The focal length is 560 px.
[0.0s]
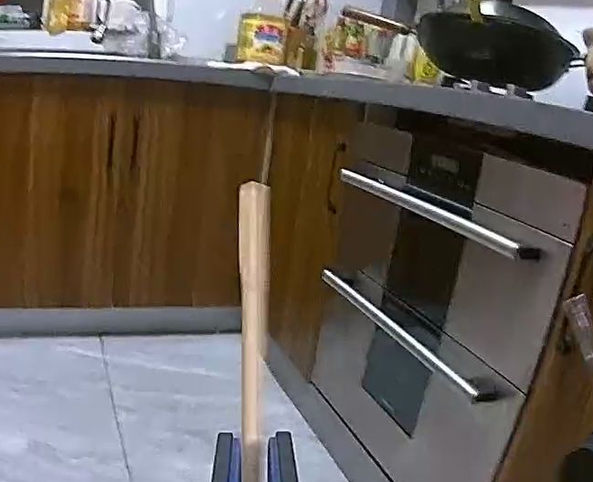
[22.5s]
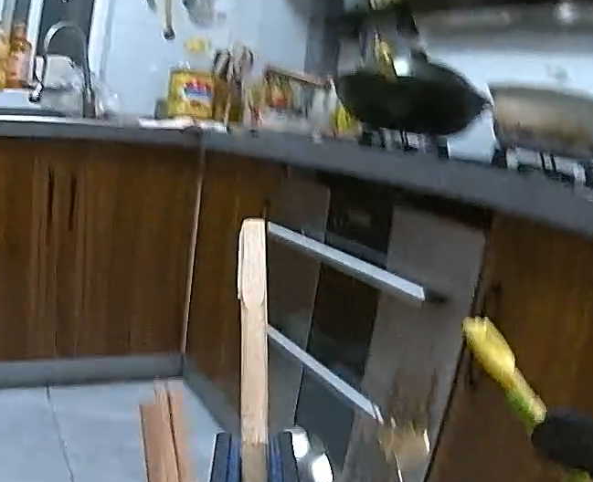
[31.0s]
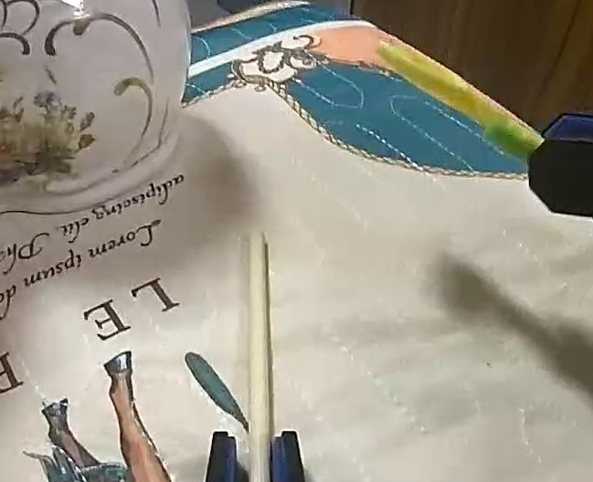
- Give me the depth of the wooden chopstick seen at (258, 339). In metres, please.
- 0.15 meters
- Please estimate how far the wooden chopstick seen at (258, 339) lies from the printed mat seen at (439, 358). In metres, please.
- 0.05 meters
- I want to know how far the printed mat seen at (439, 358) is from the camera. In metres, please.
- 0.15 meters
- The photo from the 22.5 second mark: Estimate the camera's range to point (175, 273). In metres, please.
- 1.63 meters
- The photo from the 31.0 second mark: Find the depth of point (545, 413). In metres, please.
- 0.13 meters
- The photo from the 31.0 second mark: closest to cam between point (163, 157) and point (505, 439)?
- point (505, 439)
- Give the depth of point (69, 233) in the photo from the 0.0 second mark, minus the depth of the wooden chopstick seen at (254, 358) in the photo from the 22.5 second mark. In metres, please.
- 1.26 meters
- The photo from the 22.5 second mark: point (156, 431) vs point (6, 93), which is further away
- point (6, 93)
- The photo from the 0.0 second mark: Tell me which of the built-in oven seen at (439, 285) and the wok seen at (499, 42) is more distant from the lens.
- the wok
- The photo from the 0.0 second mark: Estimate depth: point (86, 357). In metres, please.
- 1.39 meters
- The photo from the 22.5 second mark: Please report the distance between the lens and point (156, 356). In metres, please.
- 1.66 meters
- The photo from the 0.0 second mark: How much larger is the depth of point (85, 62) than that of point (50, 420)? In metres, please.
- 0.17 meters
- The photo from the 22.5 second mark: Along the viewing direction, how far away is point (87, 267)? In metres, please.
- 1.49 meters
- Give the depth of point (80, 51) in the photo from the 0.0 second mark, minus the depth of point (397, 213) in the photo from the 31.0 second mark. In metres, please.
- 1.47 meters
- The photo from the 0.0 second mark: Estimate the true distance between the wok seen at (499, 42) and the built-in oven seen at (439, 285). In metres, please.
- 0.52 meters
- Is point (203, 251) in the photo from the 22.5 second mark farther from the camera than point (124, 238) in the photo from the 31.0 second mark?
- yes
